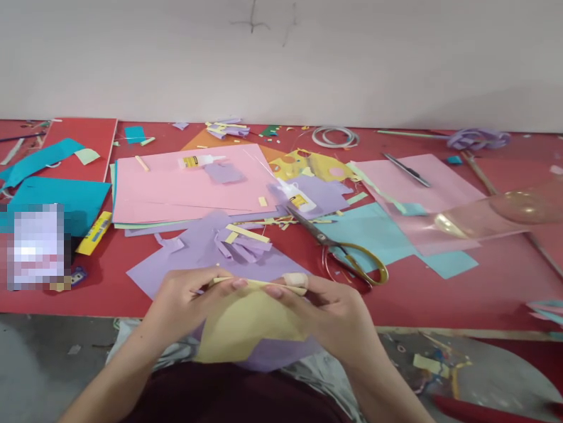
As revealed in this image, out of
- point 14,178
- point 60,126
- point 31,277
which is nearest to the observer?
point 31,277

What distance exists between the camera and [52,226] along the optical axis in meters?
0.240

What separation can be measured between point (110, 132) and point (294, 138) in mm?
442

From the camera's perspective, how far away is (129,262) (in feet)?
1.015

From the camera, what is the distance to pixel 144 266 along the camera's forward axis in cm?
31.3

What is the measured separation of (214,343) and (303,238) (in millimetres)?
249

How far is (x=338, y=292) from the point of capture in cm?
25.1

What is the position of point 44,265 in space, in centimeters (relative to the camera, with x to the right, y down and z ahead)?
(-33.6, 11.2, 24.1)

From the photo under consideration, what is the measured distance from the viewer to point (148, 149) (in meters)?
0.427

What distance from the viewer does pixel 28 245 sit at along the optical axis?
0.758ft

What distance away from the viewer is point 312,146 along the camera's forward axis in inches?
22.38

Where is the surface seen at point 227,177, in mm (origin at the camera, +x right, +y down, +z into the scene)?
(-103, -89, 441)

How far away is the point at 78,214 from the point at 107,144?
0.228 m

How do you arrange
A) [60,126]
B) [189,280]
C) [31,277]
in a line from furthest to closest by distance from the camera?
1. [60,126]
2. [31,277]
3. [189,280]

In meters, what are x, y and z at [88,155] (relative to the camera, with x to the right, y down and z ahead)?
(-0.394, -0.159, 0.361)

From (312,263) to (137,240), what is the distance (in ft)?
0.964

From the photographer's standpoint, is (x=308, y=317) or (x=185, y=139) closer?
(x=308, y=317)

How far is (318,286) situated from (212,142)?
0.424 m

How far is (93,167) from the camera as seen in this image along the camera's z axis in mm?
357

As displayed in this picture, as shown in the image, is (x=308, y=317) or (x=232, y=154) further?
(x=232, y=154)

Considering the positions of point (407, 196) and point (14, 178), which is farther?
point (407, 196)

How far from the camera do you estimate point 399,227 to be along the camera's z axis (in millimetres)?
514

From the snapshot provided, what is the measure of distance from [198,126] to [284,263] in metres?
0.445
